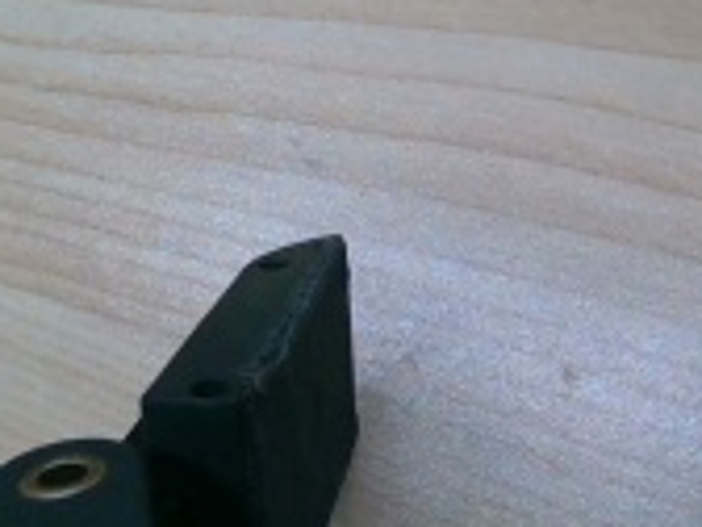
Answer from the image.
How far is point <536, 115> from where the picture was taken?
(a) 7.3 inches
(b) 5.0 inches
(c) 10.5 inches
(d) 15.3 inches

(b) 5.0 inches

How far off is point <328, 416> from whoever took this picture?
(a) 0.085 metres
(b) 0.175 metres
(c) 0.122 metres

(a) 0.085 metres

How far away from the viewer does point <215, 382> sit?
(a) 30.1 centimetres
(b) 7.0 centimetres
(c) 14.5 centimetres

(b) 7.0 centimetres

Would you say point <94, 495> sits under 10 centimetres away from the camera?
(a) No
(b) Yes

(b) Yes

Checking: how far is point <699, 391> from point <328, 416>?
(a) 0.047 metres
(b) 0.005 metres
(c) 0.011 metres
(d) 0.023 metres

(a) 0.047 metres

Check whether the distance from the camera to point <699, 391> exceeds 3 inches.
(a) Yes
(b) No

(a) Yes

